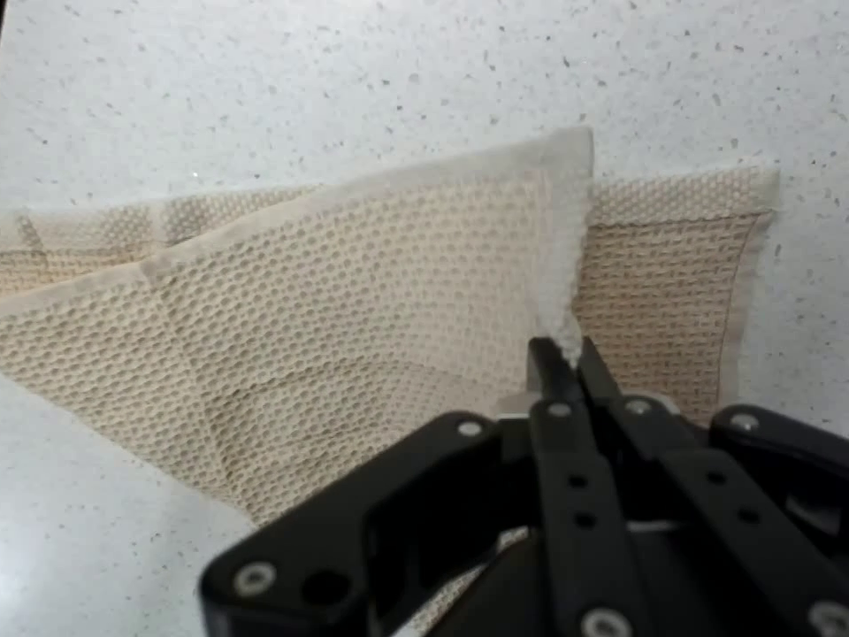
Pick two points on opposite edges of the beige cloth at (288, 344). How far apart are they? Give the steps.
Actual size ≈ 28.8 cm
Endpoints: (20, 382), (749, 279)
Size in the image = √((749 − 20)² + (382 − 279)²) = 736 px
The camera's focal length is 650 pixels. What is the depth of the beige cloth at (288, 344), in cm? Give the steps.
Distance from the camera = focal length × actual size ÷ size in the image = 650 × 28.8 ÷ 736 = 25.4 cm
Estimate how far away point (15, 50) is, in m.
0.238
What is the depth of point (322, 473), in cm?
28.8
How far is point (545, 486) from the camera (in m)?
0.096
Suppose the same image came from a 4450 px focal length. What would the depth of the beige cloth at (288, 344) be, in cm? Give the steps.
Distance from the camera = focal length × actual size ÷ size in the image = 4450 × 28.8 ÷ 736 = 174.1 cm
